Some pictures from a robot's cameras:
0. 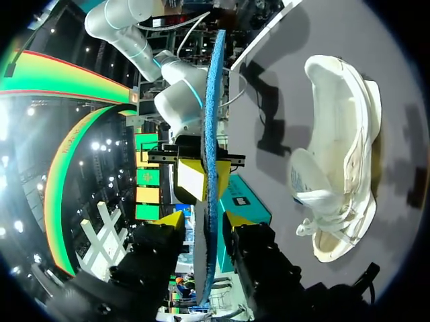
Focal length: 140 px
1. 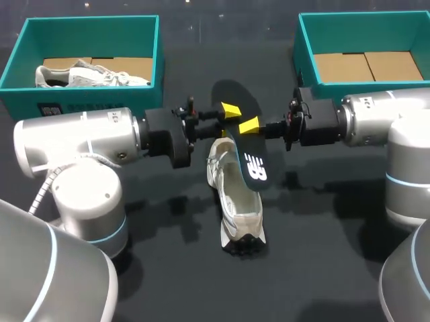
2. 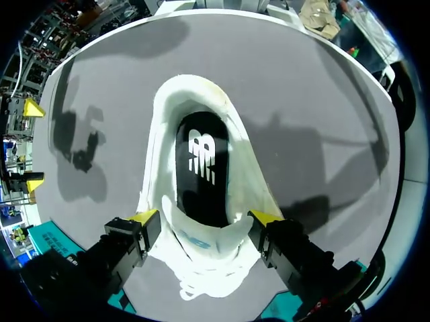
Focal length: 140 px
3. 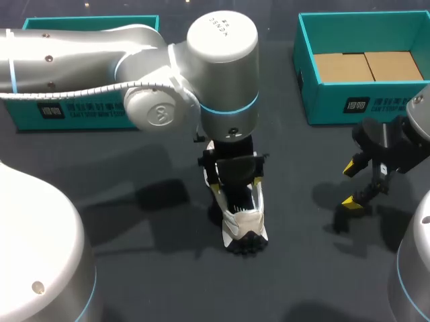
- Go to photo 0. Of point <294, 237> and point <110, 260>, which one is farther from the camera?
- point <110, 260>
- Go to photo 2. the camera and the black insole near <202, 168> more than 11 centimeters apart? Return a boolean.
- true
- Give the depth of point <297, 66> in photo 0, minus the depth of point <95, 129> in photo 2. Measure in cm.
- 3.4 centimeters
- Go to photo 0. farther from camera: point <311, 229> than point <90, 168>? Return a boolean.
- false
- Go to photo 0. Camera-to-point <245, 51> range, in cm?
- about 53.1 centimeters
